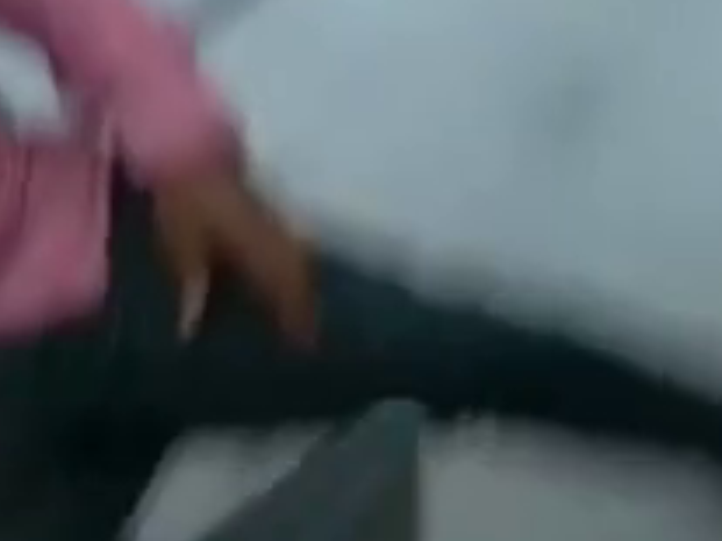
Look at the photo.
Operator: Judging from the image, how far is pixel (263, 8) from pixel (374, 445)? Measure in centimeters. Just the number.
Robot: 174.9
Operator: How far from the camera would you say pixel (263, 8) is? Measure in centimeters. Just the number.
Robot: 178.8
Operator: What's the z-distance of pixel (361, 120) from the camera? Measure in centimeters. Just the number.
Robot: 153.6
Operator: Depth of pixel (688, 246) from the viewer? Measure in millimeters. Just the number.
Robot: 1215
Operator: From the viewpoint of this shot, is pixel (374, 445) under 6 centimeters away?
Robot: no
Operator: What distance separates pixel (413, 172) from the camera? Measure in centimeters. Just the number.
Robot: 143.7
